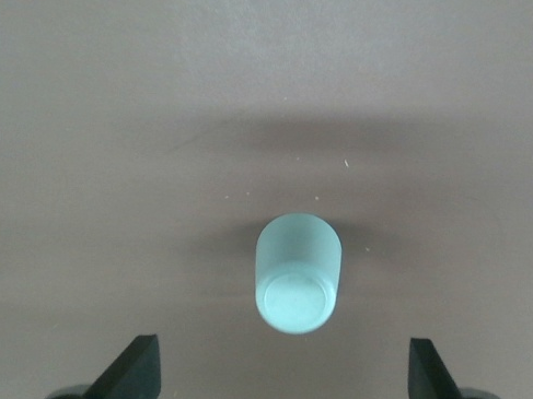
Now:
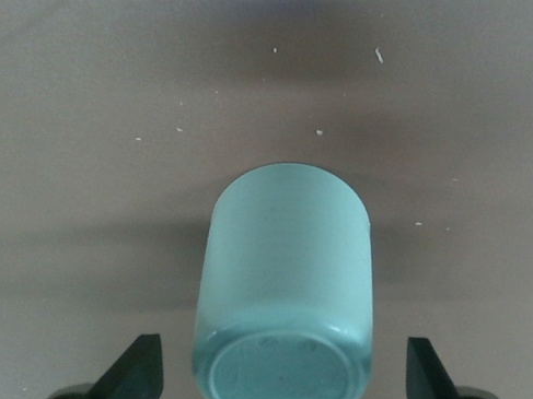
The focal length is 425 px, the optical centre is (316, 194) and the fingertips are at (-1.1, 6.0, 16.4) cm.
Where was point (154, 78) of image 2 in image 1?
[240, 167]
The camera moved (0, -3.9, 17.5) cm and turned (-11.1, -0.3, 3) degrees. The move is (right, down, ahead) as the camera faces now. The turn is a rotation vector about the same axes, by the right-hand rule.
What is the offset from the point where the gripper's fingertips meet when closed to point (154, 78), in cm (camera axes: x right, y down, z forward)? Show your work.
In image 1: (240, 167)
Lens distortion: small
Corrected for the turn = (240, 167) rotated by (11.1, 0.3, -3) degrees = (236, 86)
Disparity in x = 236 - 154 = 82 px
Pixels from centre = 236 - 316 = -80 px
Depth = (focal length * move right - pixels from centre * move ahead) / disparity = (425 * 0 - (-80) * 17.5) / 82 = (0 - (-1400)) / 82 = 1400 / 82 = 17.1 cm
Right of the camera = (x - centre x) * depth / focal length = (154 - 316) * 17.1 / 425 = -6.5 cm
Down from the camera = (y - centre y) * depth / focal length = (78 - 194) * 17.1 / 425 = -4.7 cm
From the fingertips = (right, down, depth) - fingertips = (-6.5, -4.7, 17.1) - (-1.1, 6.0, 16.4) = (-5.4, -10.7, 0.7) cm
Between the fingers? no
